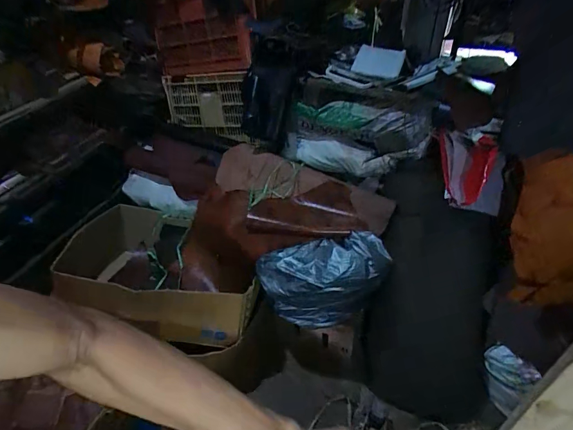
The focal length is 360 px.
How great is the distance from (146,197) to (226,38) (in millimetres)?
724

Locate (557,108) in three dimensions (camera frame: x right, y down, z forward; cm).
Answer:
(70.8, -27.9, 94.5)

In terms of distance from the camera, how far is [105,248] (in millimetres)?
1501

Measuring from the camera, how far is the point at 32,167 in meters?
1.26

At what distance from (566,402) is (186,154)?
51.73 inches

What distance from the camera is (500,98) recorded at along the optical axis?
39.68 inches

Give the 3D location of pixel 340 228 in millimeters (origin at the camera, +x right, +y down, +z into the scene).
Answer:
(173, 44, 1149)

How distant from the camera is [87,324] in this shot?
33.1 centimetres

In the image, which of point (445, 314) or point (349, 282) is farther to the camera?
point (445, 314)

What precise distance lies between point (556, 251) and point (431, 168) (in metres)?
0.50

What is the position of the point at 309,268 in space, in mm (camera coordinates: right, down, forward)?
(68, 159, 1071)

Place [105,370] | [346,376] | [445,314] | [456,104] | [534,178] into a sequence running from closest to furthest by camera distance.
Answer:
1. [105,370]
2. [534,178]
3. [456,104]
4. [445,314]
5. [346,376]

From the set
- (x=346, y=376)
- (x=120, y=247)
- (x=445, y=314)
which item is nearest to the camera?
(x=445, y=314)

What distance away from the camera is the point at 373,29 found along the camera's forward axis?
4.362 ft

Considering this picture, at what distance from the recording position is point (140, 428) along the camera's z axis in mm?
1199

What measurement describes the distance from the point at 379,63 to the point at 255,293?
833mm

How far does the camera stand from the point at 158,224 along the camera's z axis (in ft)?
4.79

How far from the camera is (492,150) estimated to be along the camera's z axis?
3.468ft

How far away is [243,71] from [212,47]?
138mm

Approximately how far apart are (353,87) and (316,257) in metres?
0.56

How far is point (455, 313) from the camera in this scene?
120.7 centimetres

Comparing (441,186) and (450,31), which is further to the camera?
(450,31)
